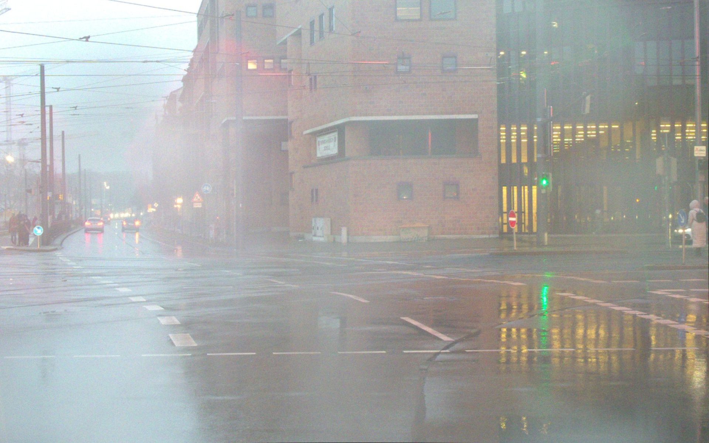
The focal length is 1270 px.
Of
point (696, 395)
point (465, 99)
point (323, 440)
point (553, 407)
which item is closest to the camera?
point (323, 440)

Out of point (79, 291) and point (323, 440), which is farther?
point (79, 291)

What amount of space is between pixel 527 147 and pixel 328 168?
1364cm

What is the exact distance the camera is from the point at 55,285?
56946mm

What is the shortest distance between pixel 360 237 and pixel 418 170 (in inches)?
182

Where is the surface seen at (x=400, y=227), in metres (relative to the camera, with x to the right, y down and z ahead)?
(2.53, 0.53, 66.26)

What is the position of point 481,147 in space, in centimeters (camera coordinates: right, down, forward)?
(693, -371, 6793)

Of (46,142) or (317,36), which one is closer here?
(46,142)

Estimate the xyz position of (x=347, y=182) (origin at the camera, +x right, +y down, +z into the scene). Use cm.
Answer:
(-28, -188, 6964)

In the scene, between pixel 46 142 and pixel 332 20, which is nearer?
pixel 46 142

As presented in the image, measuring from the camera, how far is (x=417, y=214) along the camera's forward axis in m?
66.2

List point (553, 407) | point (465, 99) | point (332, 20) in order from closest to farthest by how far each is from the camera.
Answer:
point (553, 407)
point (465, 99)
point (332, 20)

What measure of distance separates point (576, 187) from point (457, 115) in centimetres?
720

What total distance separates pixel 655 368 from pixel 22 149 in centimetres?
2984

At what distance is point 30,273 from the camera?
56567mm

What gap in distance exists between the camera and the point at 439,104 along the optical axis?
66073 mm

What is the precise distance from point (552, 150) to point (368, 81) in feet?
41.1

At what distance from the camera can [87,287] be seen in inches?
2242

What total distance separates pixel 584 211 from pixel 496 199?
4.63m

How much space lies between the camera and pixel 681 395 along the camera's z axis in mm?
41649

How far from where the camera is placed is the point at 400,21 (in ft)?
217

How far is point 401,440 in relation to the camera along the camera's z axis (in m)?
8.48

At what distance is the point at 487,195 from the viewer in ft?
216
